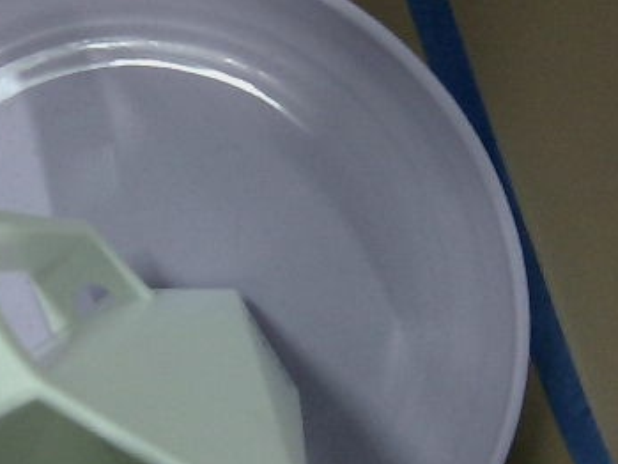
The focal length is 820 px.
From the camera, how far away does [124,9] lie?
0.203 m

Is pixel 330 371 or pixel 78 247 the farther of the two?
pixel 330 371

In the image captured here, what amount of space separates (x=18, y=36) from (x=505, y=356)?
0.485ft

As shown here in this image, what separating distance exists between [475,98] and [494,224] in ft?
0.120

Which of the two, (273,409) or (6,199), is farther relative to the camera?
(6,199)

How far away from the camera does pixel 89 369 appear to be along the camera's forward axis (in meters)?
0.151

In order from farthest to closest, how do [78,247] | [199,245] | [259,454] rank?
1. [199,245]
2. [78,247]
3. [259,454]

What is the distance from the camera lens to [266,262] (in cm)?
22.3

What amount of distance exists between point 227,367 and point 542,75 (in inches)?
4.42

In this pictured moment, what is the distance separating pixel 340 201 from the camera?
0.219 m

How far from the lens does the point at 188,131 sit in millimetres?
215

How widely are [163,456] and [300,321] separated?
9.3 cm

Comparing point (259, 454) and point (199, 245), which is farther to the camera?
point (199, 245)

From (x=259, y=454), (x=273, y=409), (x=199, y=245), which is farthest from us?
(x=199, y=245)

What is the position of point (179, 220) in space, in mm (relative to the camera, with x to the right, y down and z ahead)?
(-35, -3, 220)

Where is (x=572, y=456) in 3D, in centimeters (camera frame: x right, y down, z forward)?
(7.5, 6.4, 24.2)

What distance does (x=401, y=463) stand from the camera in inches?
9.02

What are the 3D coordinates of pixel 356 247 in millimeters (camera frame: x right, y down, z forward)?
(13, 4, 222)

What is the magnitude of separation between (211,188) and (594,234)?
10.4 centimetres

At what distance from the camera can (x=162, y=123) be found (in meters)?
0.214

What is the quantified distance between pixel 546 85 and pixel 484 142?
21mm

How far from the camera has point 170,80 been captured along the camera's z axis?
211mm

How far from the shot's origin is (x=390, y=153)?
0.212 m
